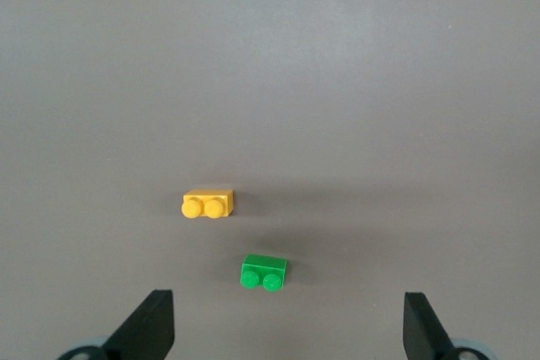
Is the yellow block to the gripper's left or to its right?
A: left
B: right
A: left
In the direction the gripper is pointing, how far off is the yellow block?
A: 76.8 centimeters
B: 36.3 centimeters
B: 36.3 centimeters
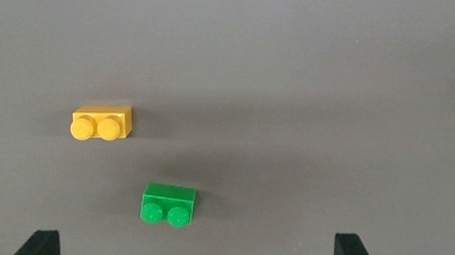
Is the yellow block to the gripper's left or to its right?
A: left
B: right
A: left
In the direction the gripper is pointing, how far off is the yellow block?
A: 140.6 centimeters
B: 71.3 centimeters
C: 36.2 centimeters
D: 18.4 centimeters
C: 36.2 centimeters
